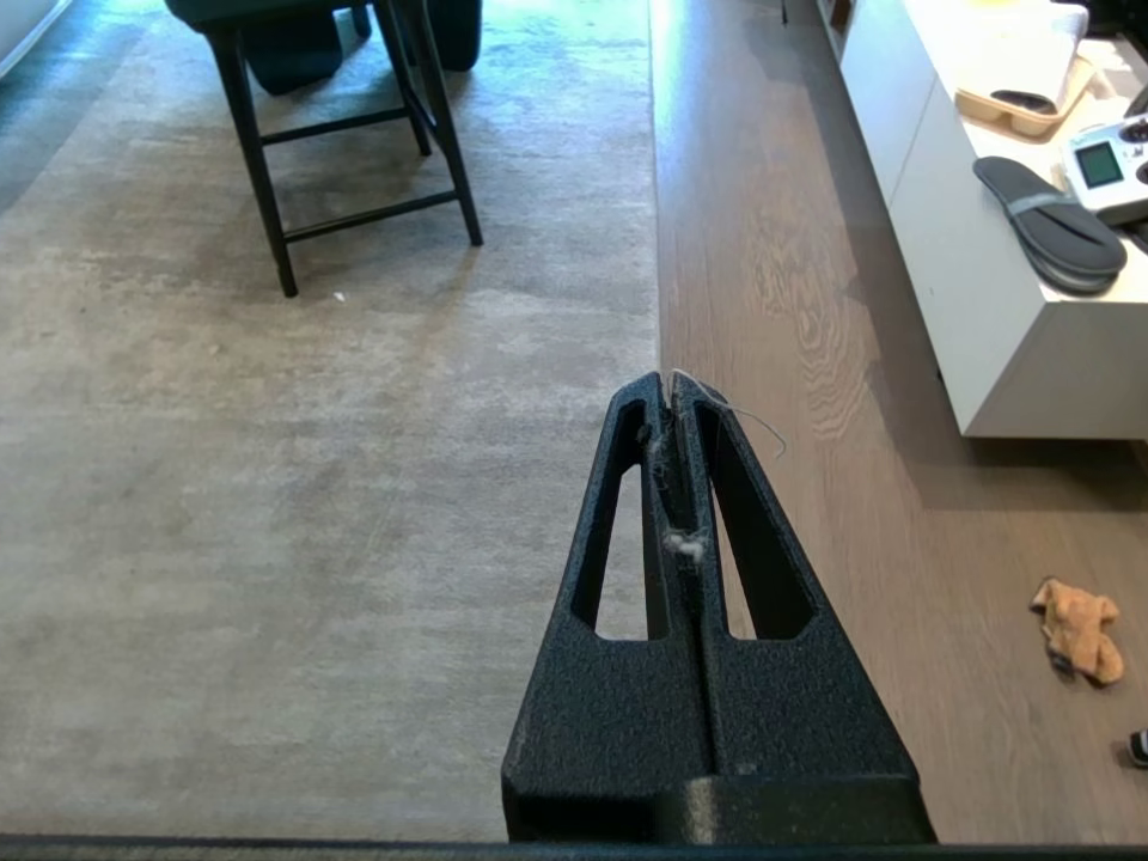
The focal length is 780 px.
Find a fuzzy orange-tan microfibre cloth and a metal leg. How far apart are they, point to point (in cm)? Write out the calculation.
Fuzzy orange-tan microfibre cloth: pixel (1080, 611), depth ≈ 110.5 cm
Metal leg: pixel (224, 37), depth ≈ 120.9 cm
Gap in the image plane ≈ 155.8 cm
Depth gap = 120.9 − 110.5 = 10.4 cm
Straight-line distance = √(gap in the image plane² + depth gap²) = √(155.8² + 10.4²) = 156.1 cm
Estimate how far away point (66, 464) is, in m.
1.33
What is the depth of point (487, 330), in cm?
152.8
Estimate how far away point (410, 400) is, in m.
1.42
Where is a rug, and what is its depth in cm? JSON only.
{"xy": [208, 492], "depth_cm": 129.8}
